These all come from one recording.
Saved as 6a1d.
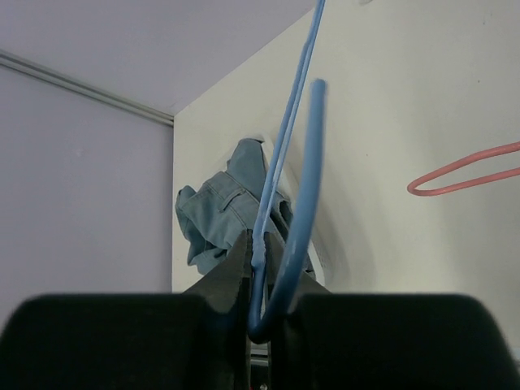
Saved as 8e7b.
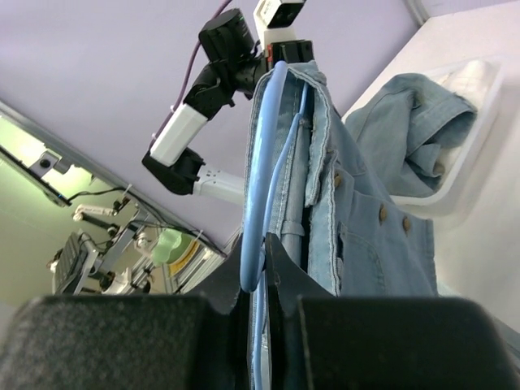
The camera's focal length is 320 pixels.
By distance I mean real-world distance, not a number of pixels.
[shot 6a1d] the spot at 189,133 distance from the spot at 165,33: 31.8 cm
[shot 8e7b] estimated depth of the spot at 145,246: 137.3 cm
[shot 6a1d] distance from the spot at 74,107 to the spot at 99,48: 19.5 cm
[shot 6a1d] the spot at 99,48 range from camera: 78.0 cm
